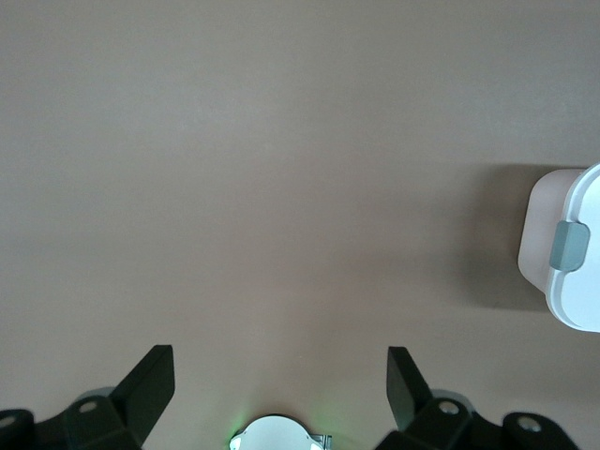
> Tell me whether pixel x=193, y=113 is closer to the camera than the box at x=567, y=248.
no
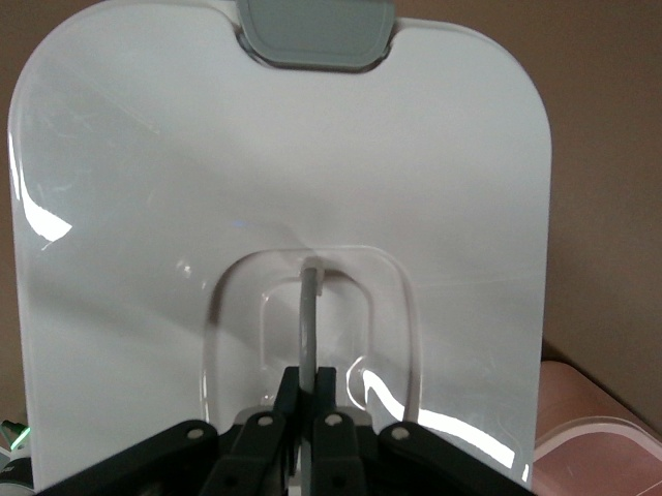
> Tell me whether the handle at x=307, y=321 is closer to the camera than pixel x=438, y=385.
yes
